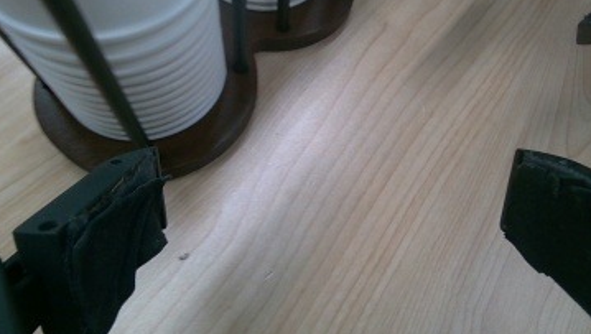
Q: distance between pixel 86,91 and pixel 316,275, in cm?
11.6cm

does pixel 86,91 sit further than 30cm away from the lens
No

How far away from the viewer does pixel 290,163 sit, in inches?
7.0in

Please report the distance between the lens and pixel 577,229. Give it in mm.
70mm

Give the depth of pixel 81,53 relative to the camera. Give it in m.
0.090m

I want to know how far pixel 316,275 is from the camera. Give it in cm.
15.5cm

